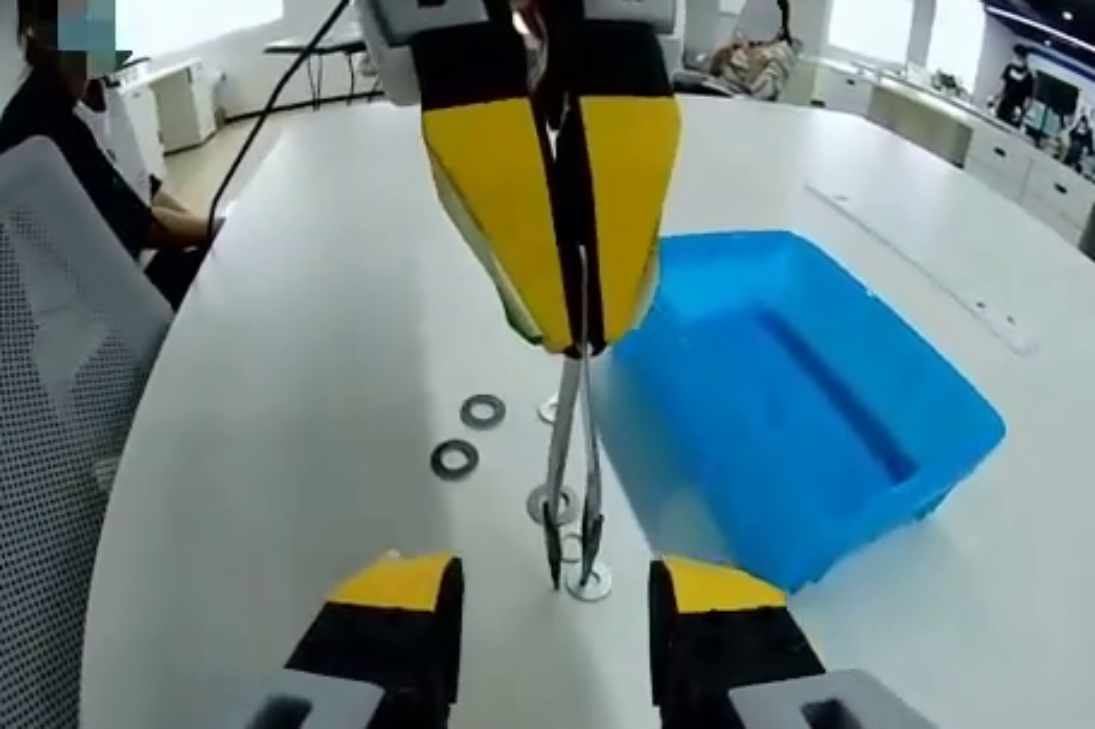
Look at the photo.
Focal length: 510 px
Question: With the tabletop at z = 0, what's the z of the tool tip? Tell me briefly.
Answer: The drop is 3.7 cm.

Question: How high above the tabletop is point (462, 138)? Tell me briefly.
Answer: Its height is 13.7 cm.

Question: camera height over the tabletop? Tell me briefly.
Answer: The camera is at 16.3 cm.

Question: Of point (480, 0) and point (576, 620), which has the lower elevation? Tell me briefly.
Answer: It's point (576, 620).

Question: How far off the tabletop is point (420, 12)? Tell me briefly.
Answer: It's 16.0 cm up.

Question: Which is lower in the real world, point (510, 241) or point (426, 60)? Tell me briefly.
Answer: It's point (510, 241).

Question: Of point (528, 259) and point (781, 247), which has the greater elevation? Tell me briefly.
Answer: Point (528, 259) is higher.

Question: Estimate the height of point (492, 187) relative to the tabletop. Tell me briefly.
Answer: Its height is 13.0 cm.

